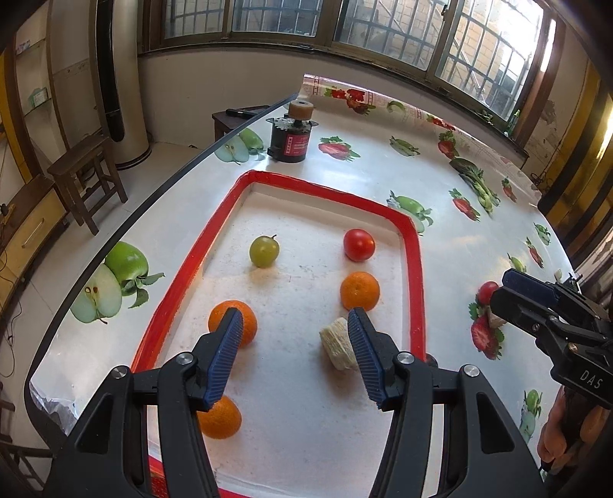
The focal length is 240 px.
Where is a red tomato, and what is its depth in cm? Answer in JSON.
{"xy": [358, 243], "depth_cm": 22.1}
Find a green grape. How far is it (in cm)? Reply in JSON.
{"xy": [264, 248], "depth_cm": 20.6}
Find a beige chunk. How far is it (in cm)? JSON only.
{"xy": [335, 336], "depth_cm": 16.5}
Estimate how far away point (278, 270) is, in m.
0.218
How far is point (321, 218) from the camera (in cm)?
26.9
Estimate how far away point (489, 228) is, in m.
0.338
